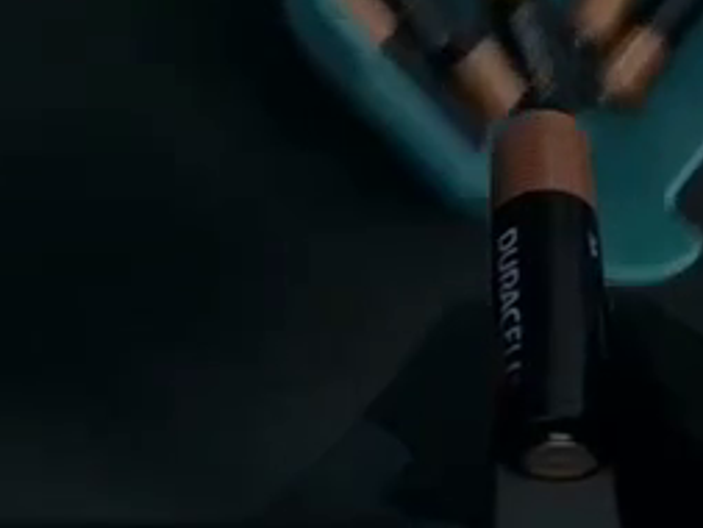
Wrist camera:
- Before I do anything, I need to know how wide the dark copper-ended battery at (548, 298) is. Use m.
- Roughly 0.012 metres.
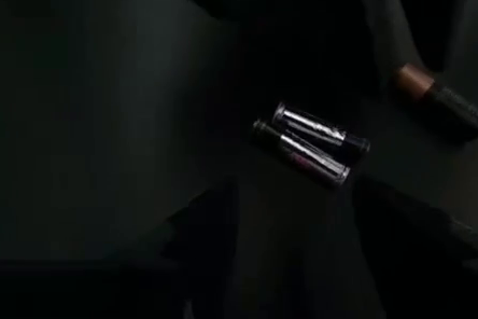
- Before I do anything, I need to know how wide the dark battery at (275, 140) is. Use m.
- Roughly 0.011 metres.
